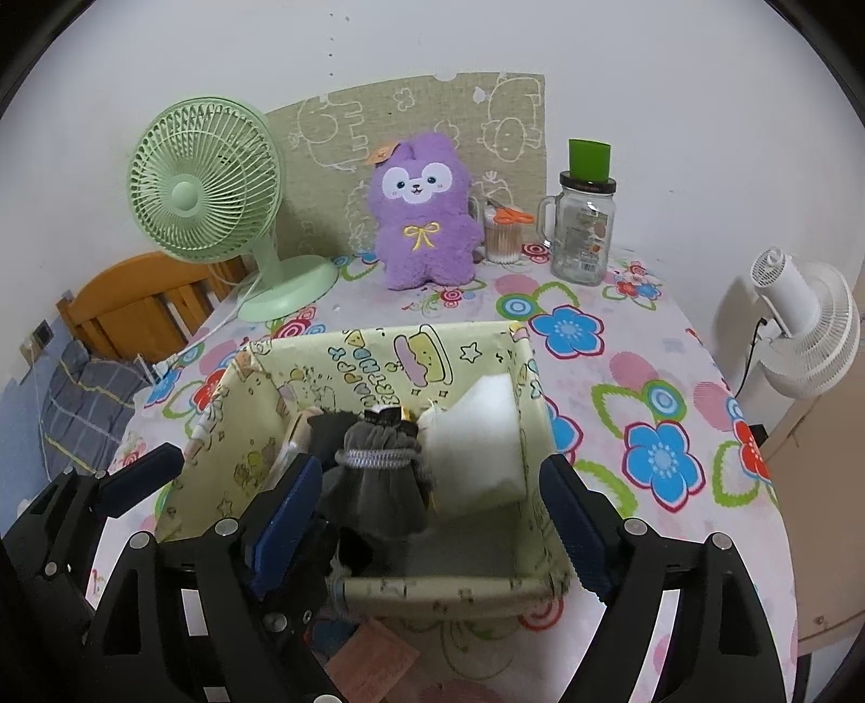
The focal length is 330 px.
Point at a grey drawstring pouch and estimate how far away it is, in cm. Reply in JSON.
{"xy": [377, 489], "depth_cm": 14.3}
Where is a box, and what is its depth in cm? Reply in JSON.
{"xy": [352, 369], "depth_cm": 21.9}
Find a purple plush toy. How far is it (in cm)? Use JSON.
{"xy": [427, 238], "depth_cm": 38.6}
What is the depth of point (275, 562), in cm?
7.0
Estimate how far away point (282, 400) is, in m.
0.24
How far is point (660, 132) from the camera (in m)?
0.33
